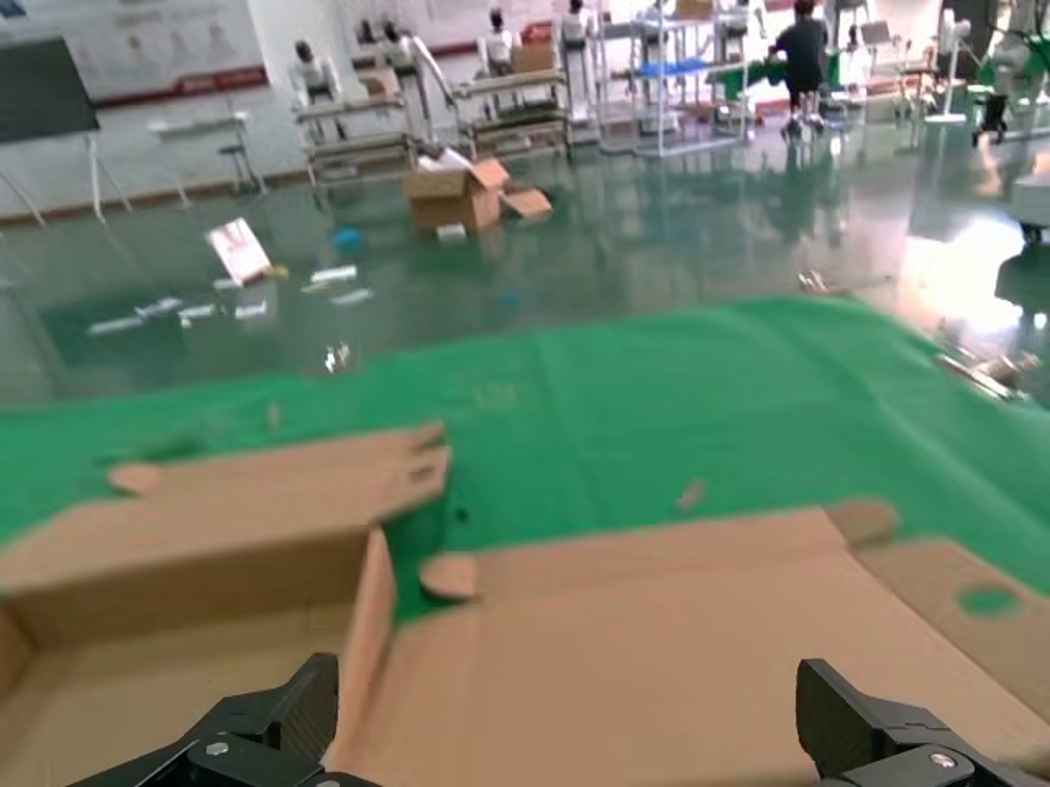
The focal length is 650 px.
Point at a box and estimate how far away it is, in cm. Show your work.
Pixel: (447, 197)
Endpoints: (410, 205), (500, 192)
Span in the image = sqrt((500 - 410)**2 + (205 - 192)**2) = 91 px
Actual span ~ 59.8 cm
Distance from the camera = focal length * actual span / span in the image = 650 * 59.8 / 91 = 427.1 cm
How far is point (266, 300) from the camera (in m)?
3.581
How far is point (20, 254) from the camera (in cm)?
535.5
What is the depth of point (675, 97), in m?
6.110
